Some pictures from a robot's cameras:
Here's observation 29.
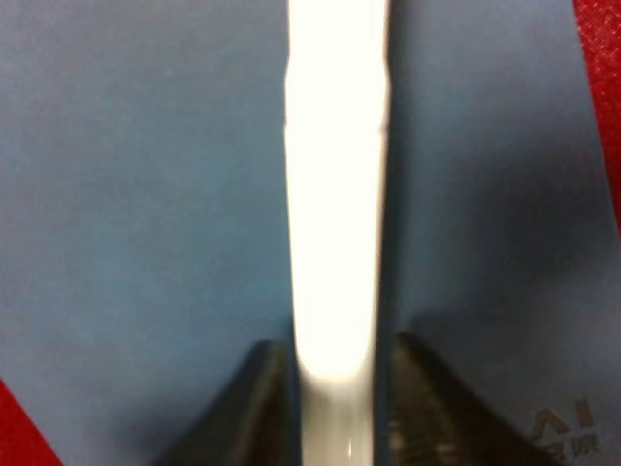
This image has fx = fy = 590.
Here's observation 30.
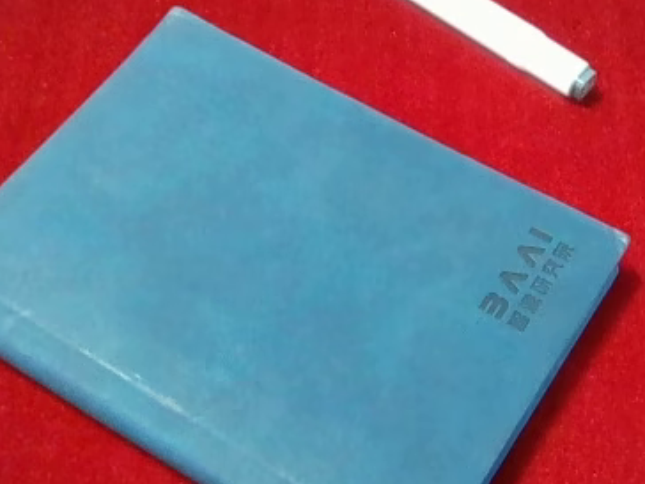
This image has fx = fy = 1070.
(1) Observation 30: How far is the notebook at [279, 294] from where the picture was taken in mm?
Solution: 383
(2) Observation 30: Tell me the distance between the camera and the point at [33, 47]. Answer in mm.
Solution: 477
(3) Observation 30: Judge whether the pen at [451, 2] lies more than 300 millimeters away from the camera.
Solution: Yes.
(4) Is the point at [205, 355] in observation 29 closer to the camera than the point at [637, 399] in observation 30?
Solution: Yes.
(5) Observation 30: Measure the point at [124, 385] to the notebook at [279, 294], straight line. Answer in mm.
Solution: 61
